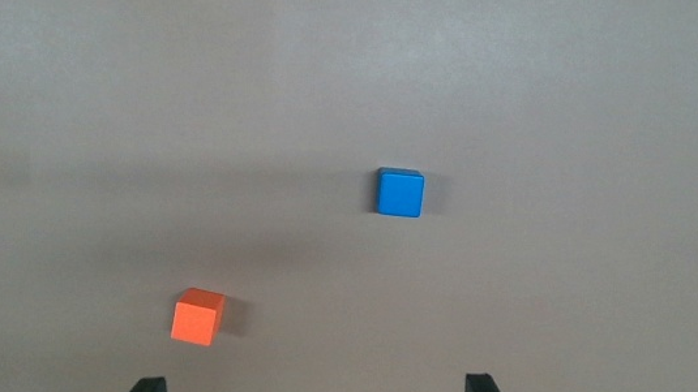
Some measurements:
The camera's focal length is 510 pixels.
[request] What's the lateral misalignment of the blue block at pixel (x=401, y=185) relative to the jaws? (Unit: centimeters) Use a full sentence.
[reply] Measured left/right from the fingertips, the blue block at pixel (x=401, y=185) sits 7.3 cm to the right.
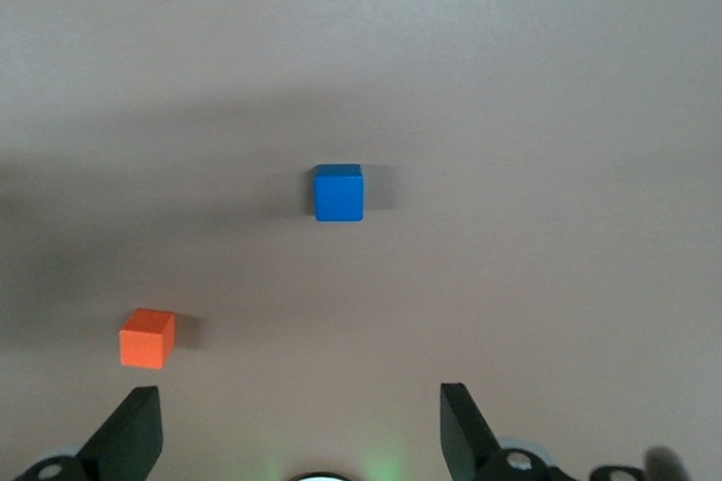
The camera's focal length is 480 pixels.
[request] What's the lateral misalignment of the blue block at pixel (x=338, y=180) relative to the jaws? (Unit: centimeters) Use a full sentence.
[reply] Measured left/right from the fingertips, the blue block at pixel (x=338, y=180) sits 2.0 cm to the right.
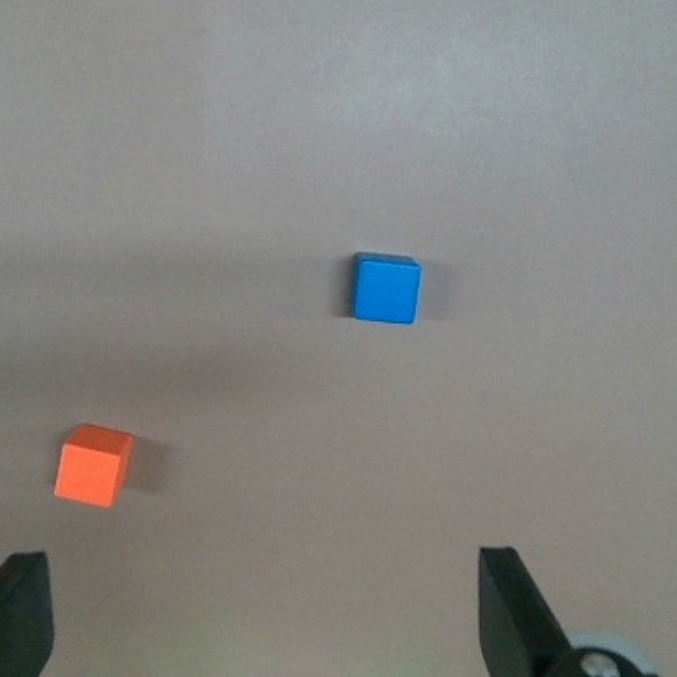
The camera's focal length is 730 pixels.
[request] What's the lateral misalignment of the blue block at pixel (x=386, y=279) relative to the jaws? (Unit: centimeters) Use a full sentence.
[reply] Measured left/right from the fingertips, the blue block at pixel (x=386, y=279) sits 7.4 cm to the right.
